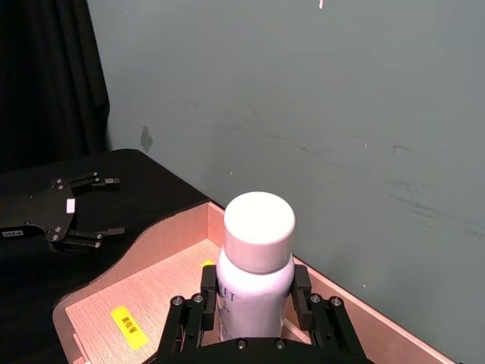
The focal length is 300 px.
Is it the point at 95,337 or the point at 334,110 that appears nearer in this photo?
the point at 95,337

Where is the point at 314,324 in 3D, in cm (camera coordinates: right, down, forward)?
(3.2, 6.3, 13.2)

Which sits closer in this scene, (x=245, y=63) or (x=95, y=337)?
(x=95, y=337)

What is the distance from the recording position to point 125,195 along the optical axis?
62.8 cm

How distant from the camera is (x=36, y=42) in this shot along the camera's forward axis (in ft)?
2.60

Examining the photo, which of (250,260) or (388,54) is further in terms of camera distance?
(388,54)

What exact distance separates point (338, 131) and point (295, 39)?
137 mm

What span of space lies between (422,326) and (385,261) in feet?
0.29

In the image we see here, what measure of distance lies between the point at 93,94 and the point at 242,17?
0.61 meters

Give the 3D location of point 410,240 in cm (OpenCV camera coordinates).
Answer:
(20.2, 7.1, 36.0)

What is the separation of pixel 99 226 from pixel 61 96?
0.51m

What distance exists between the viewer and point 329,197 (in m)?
0.43

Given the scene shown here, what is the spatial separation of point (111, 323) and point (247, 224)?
0.21 m

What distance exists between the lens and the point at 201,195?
0.65m

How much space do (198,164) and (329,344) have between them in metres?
0.56

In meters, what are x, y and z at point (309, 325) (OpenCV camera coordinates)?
(0.031, 0.066, 0.137)

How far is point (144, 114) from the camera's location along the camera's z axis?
0.77 metres

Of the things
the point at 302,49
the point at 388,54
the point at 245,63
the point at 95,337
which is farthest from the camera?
the point at 245,63

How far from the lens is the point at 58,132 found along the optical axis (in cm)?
88.2

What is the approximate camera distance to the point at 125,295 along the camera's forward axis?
0.30 metres

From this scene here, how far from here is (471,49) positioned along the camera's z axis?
0.27 metres

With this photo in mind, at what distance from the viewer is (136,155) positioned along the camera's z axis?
808 millimetres

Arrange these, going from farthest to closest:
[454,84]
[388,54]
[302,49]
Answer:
1. [302,49]
2. [388,54]
3. [454,84]
